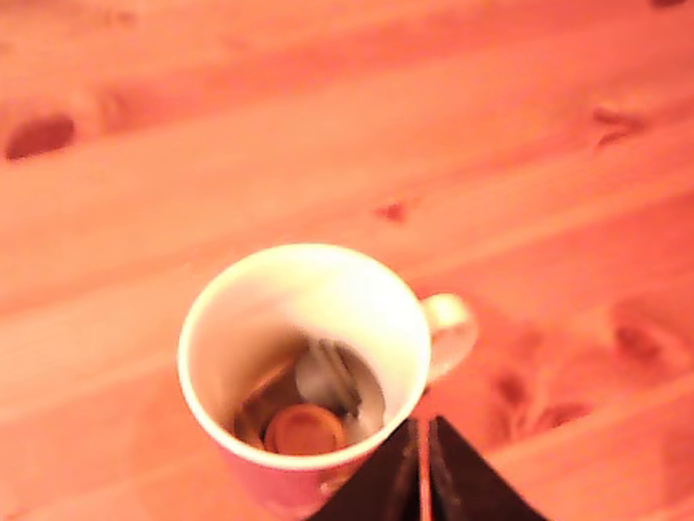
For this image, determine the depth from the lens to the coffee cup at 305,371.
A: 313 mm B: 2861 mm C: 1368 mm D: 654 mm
A
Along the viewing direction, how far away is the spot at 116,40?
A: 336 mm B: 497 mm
B
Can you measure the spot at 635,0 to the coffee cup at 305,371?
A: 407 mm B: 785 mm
A
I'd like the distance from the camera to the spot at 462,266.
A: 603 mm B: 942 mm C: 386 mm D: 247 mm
C
